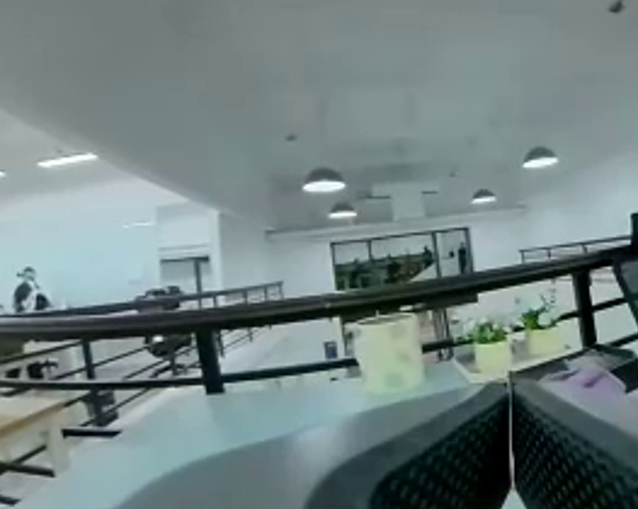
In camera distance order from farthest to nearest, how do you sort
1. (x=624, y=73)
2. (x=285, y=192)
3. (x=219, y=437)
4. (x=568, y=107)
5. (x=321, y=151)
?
(x=285, y=192)
(x=321, y=151)
(x=568, y=107)
(x=624, y=73)
(x=219, y=437)

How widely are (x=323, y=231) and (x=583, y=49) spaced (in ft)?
17.545

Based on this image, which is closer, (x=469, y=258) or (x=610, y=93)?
(x=610, y=93)

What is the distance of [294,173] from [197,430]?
578.9 centimetres

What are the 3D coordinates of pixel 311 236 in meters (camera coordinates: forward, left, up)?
(7.109, 0.138, 0.330)

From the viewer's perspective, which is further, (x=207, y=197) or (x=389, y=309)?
(x=207, y=197)

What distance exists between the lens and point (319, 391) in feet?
3.573

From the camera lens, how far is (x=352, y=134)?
5457mm

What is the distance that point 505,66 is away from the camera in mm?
3588

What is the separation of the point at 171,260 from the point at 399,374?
5.399 meters

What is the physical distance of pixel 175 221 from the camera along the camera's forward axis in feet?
19.205

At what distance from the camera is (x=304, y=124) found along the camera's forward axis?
5068mm

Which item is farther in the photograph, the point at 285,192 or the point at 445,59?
the point at 285,192

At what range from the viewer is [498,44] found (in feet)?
10.629

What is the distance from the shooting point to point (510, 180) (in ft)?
18.626

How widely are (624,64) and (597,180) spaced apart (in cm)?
194.3

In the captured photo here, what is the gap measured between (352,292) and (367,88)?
3.737 metres

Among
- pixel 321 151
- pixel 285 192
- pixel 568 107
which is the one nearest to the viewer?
pixel 568 107

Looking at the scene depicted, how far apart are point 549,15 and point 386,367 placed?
3.729 metres

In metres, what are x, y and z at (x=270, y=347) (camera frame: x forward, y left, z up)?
(5.644, 0.724, -1.325)

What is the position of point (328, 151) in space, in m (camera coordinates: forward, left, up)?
(5.748, -0.093, 1.573)

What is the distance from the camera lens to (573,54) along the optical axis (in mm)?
3104

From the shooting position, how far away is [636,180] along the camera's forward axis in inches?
141.08
